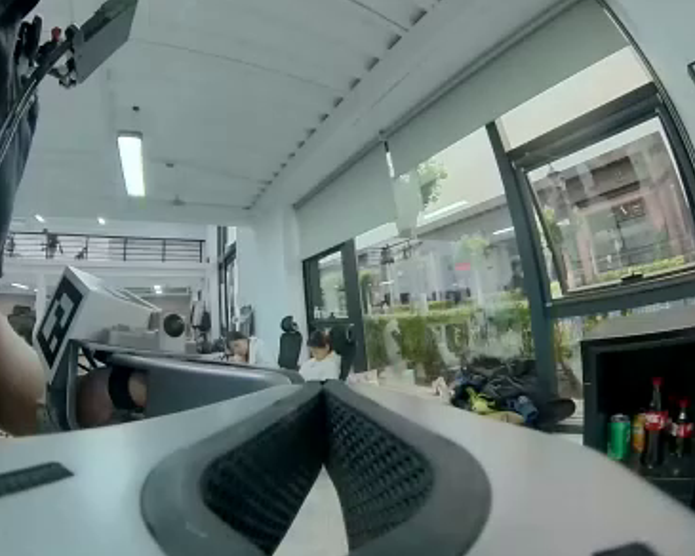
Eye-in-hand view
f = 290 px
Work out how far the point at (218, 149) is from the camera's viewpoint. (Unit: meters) 2.543 meters.
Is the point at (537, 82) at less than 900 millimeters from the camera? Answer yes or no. no
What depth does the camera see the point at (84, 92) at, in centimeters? Looks like 133.4 centimeters.
